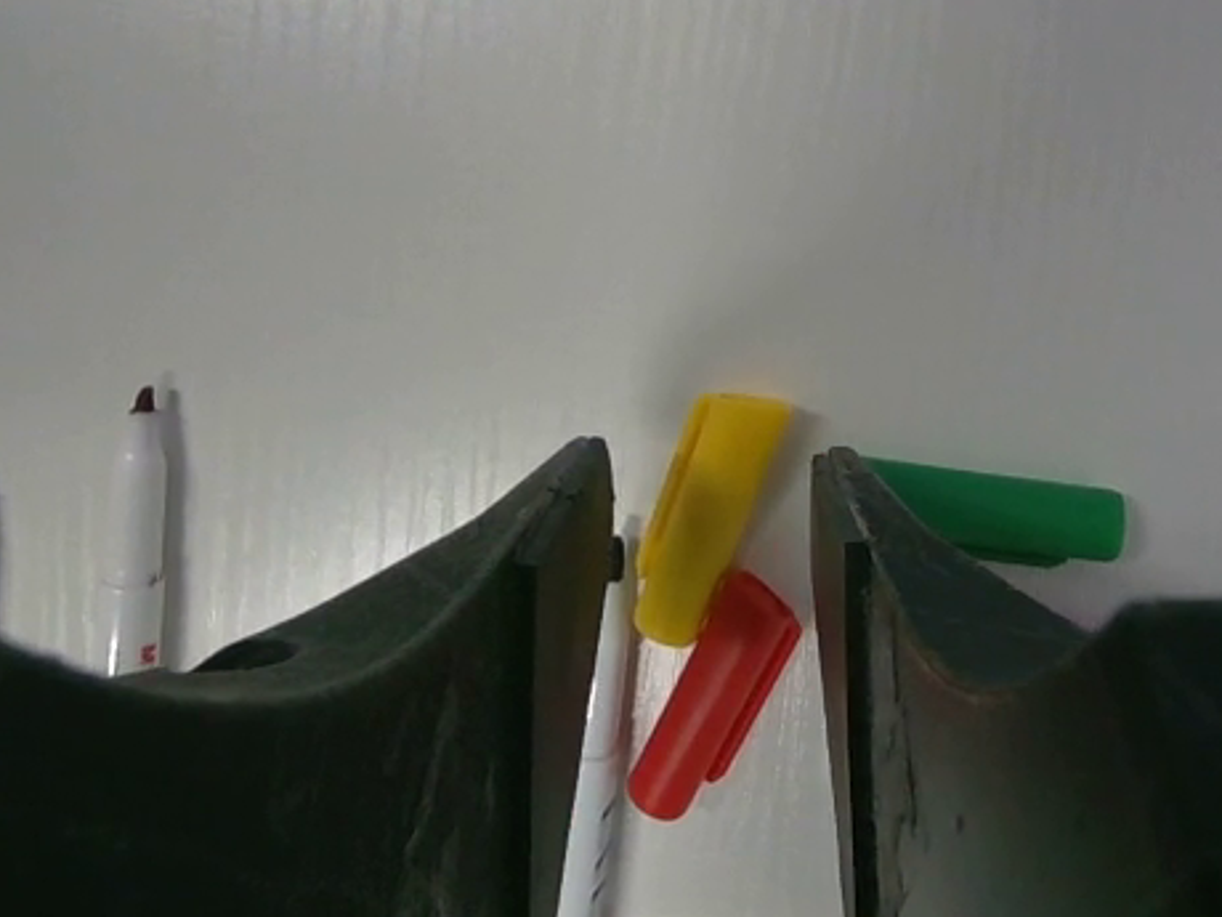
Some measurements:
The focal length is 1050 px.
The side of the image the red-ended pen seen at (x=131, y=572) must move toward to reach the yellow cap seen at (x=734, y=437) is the right.
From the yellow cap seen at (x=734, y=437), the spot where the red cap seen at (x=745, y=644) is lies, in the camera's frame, 2 mm to the right, 33 mm down and 4 mm forward.
